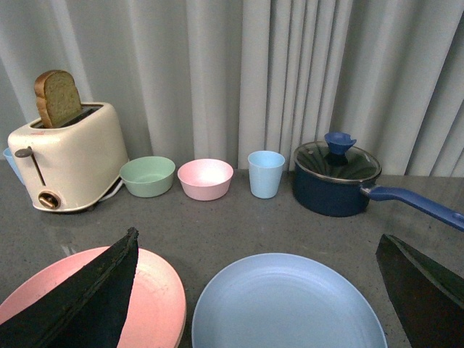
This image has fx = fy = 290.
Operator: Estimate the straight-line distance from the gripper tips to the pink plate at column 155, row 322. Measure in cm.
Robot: 32.3 cm
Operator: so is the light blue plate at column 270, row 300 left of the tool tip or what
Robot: no
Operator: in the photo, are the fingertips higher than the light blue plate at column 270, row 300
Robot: yes
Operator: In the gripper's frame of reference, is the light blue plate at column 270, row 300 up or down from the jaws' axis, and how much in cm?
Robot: down: 27.3 cm
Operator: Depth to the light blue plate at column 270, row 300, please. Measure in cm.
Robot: 39.3 cm
